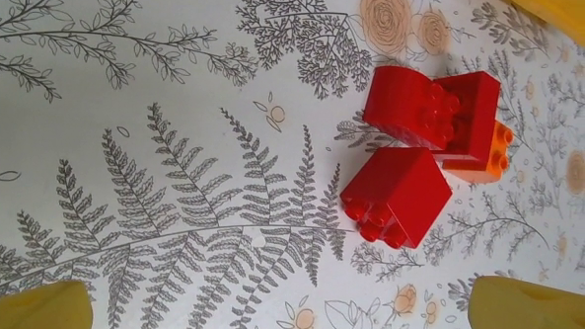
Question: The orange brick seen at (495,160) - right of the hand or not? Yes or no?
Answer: Yes.

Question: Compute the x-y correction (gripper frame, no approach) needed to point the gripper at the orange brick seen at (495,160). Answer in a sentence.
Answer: The gripper should go 124 millimetres to the right and 25 millimetres down.

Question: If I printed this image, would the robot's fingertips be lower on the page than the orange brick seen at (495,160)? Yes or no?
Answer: Yes.

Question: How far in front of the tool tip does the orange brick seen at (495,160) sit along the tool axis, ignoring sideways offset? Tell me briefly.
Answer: 124 millimetres more.

